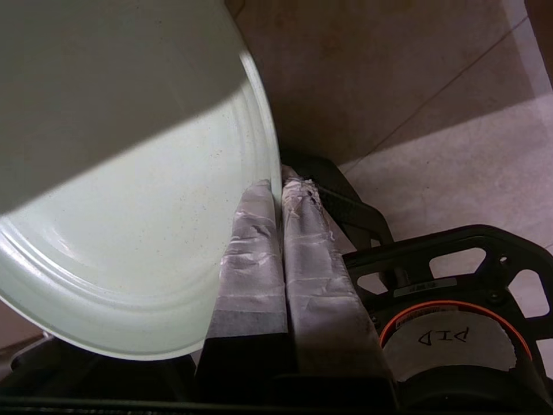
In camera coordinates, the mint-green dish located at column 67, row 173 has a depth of 17.8 cm.
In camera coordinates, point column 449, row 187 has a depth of 67.9 cm.
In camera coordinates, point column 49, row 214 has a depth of 18.2 cm.
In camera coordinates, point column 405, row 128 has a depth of 65.4 cm.
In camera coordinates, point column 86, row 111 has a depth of 16.3 cm.
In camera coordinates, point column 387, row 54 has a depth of 61.1 cm.
